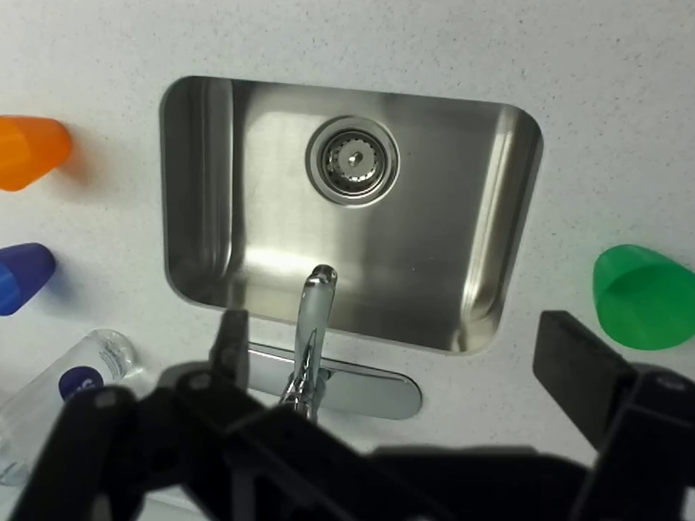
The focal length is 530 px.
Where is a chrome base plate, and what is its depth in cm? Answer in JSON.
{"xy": [373, 393], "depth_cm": 62.8}
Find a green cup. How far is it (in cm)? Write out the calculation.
Pixel: (650, 296)
Edge pixels: (652, 250), (652, 350)
Size in the image = 350 - 250 = 100 px
Actual size: about 8.5 cm
Depth = focal length * actual size / size in the image = 530 * 8.5 / 100 = 45.0 cm
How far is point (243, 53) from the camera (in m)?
0.520
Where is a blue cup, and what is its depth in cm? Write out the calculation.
Pixel: (9, 277)
Edge pixels: (3, 247), (21, 308)
Size in the image = sqrt((21 - 3)^2 + (308 - 247)^2) = 64 px
Actual size: about 7.4 cm
Depth = focal length * actual size / size in the image = 530 * 7.4 / 64 = 61.3 cm
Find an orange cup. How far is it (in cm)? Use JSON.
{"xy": [18, 151], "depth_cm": 54.3}
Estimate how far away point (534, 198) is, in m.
0.498
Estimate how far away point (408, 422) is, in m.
0.635
